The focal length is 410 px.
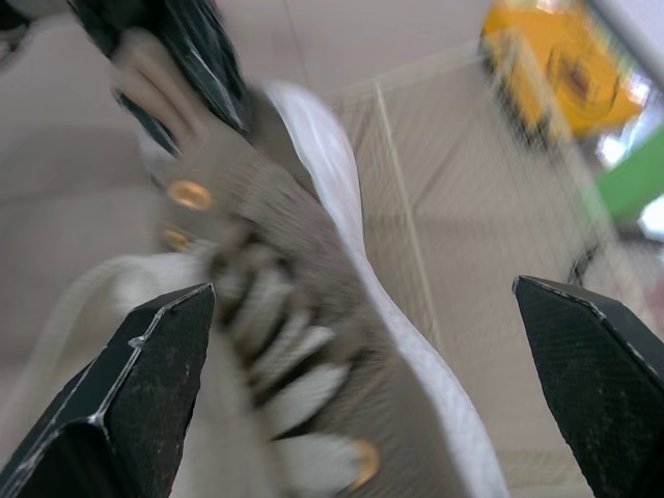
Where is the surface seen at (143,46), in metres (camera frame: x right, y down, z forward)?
(-0.082, -0.089, 0.177)

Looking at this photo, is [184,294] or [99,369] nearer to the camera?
[99,369]

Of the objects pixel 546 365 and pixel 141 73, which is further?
pixel 141 73

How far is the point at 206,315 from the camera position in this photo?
100 mm

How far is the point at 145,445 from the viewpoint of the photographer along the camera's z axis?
67 millimetres

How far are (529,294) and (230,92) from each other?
14.1 centimetres

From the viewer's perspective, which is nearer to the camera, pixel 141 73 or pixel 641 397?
pixel 641 397

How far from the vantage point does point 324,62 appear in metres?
0.514

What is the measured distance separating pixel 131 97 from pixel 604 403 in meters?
0.194

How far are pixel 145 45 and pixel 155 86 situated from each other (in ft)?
0.070

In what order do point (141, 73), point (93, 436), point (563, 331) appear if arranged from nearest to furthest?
point (93, 436), point (563, 331), point (141, 73)

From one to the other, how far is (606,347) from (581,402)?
0.049ft

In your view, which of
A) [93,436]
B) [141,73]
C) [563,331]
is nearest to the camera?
[93,436]

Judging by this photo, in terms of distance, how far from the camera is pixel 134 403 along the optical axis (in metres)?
0.065

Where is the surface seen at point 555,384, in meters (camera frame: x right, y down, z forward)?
(0.049, 0.029, 0.087)

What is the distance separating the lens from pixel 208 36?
18.2 cm

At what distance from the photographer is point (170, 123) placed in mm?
166

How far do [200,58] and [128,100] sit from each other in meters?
0.037

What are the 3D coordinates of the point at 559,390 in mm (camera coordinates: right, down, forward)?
(48, 30, 85)

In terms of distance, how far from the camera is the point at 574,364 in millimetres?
79

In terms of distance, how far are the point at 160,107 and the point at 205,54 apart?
0.109 ft

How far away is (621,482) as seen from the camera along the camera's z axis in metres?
0.068

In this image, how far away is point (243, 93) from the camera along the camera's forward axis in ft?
0.570
